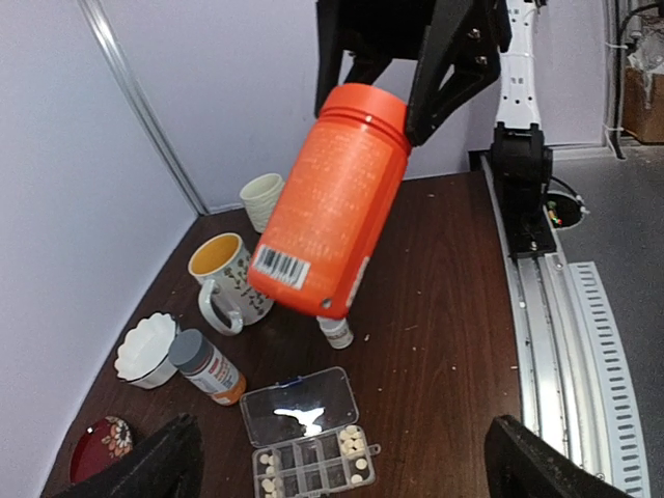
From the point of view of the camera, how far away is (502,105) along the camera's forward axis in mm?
396

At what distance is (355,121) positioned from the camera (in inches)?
5.64

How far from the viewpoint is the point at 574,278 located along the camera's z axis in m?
0.386

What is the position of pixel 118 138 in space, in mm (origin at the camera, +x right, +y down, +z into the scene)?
(-521, -283, 672)

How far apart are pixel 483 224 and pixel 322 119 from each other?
0.433m

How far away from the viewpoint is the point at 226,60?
0.628m

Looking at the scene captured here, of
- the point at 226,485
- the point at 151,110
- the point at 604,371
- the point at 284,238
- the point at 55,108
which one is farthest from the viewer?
the point at 151,110

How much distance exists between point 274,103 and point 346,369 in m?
0.560

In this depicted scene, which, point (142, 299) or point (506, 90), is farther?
point (142, 299)

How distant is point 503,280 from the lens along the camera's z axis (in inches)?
16.89

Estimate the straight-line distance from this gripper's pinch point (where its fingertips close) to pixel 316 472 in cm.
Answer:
28.6

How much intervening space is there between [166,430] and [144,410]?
487mm

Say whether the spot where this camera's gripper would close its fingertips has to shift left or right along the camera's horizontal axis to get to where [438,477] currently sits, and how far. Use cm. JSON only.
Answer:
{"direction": "right", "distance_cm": 9.2}

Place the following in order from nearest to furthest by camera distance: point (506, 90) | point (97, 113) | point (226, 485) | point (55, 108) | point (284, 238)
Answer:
point (284, 238) → point (226, 485) → point (506, 90) → point (55, 108) → point (97, 113)

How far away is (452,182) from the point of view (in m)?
0.625

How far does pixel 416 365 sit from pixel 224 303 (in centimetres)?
27.3

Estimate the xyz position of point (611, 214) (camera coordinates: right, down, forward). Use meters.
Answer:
(0.426, -0.071, 0.436)

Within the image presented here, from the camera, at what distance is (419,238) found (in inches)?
21.30

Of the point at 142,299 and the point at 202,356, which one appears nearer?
the point at 202,356

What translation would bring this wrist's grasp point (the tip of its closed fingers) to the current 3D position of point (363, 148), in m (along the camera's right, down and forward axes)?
(0.008, -0.099, 0.048)

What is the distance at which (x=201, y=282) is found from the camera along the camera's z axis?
45.2 cm

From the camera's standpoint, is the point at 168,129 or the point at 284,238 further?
the point at 168,129

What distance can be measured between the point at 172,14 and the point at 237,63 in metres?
0.197

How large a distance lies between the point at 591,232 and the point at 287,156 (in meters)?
0.631

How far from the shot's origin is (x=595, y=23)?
1.369 ft

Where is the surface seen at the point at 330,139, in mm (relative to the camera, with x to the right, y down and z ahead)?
(-5, -51, 144)

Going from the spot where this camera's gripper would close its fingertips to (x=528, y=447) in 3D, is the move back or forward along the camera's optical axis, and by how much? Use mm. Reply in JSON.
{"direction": "back", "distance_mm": 23}
